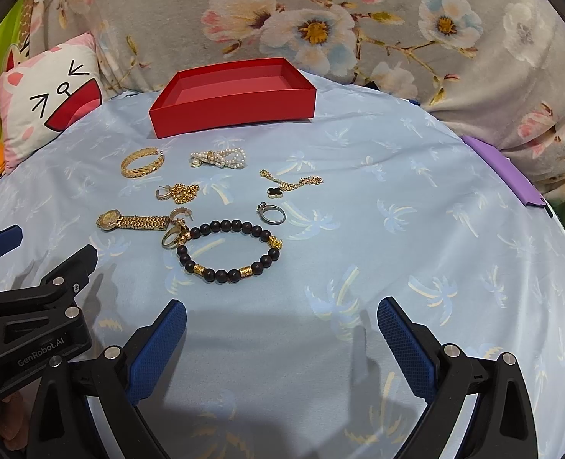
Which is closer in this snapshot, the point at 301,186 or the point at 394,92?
the point at 301,186

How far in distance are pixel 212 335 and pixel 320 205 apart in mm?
138

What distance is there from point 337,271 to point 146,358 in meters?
0.127

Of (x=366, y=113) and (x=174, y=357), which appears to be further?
(x=366, y=113)

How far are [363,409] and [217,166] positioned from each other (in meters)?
0.248

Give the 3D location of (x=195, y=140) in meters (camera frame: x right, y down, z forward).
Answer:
(-0.118, -0.122, 0.291)

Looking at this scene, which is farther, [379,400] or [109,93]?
[109,93]

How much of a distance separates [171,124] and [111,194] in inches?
5.74

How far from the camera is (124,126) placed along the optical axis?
0.345 meters

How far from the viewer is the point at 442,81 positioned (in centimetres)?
39.7

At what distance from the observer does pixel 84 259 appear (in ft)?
0.351

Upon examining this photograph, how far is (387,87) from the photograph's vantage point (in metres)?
0.469

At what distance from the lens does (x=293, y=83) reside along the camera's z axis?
0.400 m

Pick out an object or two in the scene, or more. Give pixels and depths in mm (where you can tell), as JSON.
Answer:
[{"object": "gold watch", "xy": [132, 221], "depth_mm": 176}, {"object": "empty red box", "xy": [235, 97], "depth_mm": 284}, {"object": "silver ring", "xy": [272, 213]}, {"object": "clover chain", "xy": [289, 186]}, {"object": "dark bead bracelet", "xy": [229, 251]}, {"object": "cat-face pillow", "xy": [47, 105]}]

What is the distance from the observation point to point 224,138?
295mm

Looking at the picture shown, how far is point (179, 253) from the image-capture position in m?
0.156

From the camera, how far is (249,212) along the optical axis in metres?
0.195

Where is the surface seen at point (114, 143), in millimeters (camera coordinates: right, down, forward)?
(-275, -144, 300)
